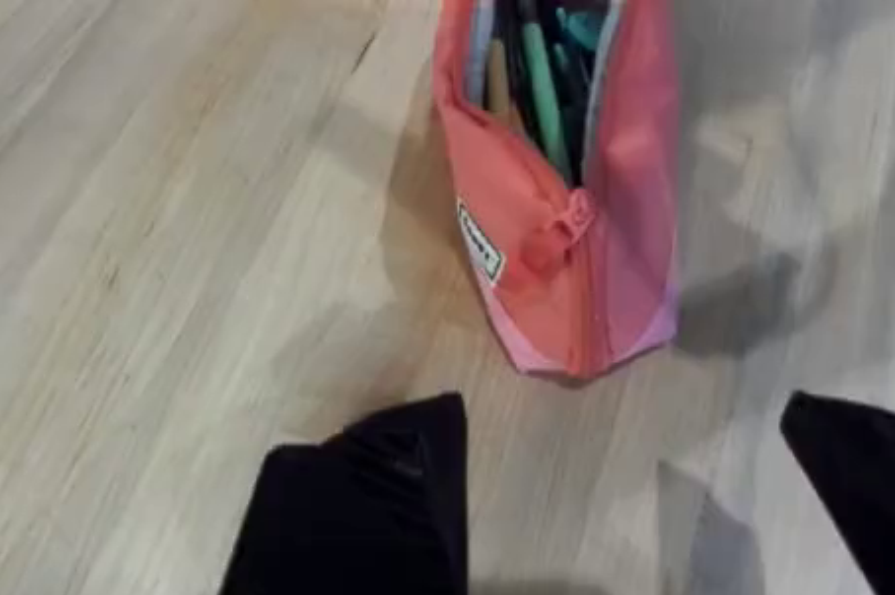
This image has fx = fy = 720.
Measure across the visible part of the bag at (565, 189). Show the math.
Actual size ≈ 8.9 cm
Edge pixels: (458, 189), (675, 189)
Apparent size = 675 - 458 = 217 px
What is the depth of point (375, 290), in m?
0.336
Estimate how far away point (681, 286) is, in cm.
34.8
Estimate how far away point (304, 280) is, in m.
0.335
